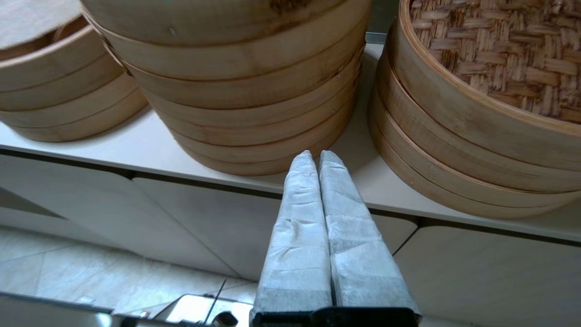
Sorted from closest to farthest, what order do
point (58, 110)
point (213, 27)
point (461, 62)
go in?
point (213, 27)
point (461, 62)
point (58, 110)

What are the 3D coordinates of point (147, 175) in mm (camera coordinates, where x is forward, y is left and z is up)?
(412, 208, -13)

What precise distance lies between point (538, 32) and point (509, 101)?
85mm

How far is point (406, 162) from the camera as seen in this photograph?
33.4 cm

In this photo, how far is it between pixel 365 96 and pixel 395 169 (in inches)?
4.76

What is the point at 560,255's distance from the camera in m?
0.370

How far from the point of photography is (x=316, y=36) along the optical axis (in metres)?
0.216

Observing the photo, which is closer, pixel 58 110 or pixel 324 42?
pixel 324 42

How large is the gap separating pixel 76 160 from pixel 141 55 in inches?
10.73

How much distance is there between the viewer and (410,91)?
0.924 ft

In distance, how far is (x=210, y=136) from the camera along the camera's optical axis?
298 mm

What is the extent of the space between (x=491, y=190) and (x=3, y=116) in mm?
551

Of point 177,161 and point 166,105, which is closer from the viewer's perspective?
point 166,105

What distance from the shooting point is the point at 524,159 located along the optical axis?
0.244 metres

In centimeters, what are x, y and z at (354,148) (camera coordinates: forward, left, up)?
(38.7, -7.9, 2.3)

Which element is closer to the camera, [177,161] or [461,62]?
[461,62]

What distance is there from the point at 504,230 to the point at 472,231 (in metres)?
0.038

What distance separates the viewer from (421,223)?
0.387 metres

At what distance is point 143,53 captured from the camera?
21.6 centimetres

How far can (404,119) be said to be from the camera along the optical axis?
0.307 metres

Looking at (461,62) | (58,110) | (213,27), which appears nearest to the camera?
(213,27)

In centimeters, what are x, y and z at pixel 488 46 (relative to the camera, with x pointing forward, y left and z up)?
(26.1, -17.4, 10.8)

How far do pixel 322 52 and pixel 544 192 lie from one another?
0.819ft
